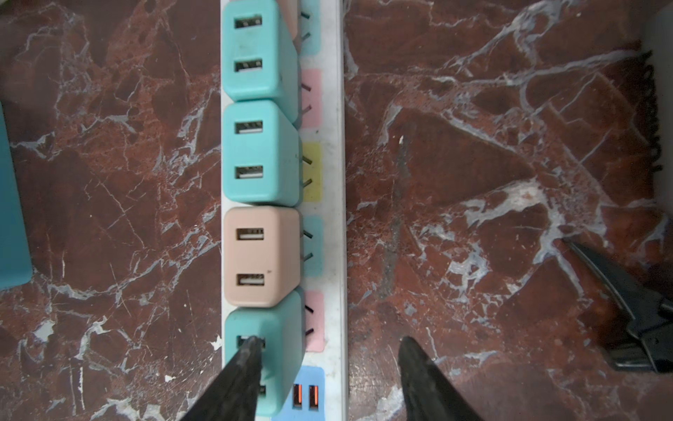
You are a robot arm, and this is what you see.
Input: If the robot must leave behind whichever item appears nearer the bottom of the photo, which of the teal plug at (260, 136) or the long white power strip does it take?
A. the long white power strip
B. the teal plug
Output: A
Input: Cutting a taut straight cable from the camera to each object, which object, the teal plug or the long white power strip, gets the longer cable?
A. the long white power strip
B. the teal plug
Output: A
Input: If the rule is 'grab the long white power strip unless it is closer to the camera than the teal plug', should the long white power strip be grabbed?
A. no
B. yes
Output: B
